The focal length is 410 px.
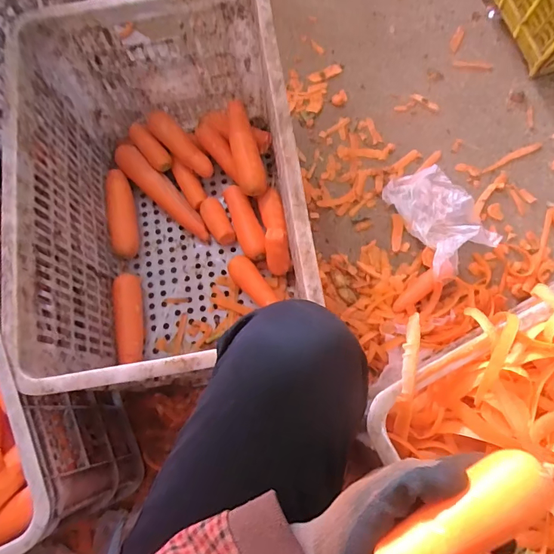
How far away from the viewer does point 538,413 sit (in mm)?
408

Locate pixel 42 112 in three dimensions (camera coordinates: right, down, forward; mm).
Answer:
(-325, -227, 601)

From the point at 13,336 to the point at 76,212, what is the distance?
235 millimetres

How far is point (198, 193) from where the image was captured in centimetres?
77.2

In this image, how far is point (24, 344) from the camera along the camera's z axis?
46.5cm

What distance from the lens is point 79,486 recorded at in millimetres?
496

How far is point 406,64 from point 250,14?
397 mm

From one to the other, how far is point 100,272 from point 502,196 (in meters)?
0.726

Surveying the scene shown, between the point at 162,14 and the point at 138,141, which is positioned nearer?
the point at 162,14

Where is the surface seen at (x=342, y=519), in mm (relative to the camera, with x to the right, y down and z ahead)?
(41, 154, 252)

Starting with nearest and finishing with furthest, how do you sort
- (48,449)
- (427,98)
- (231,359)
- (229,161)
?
1. (231,359)
2. (48,449)
3. (229,161)
4. (427,98)

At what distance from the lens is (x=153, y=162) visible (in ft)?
2.466

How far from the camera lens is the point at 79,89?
2.267 feet

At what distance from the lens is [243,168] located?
2.358 ft

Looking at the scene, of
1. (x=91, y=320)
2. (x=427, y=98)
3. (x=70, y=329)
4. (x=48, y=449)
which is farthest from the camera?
(x=427, y=98)

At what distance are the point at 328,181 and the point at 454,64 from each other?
1.232ft

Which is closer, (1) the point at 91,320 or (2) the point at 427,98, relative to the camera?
(1) the point at 91,320

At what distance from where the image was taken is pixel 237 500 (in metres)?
0.281

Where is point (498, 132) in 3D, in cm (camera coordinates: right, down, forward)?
(43.4, -28.0, 81.6)

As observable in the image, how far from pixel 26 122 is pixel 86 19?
0.565 feet

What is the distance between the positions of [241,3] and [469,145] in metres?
0.488

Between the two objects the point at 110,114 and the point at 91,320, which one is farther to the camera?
the point at 110,114

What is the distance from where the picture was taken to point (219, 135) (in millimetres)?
744
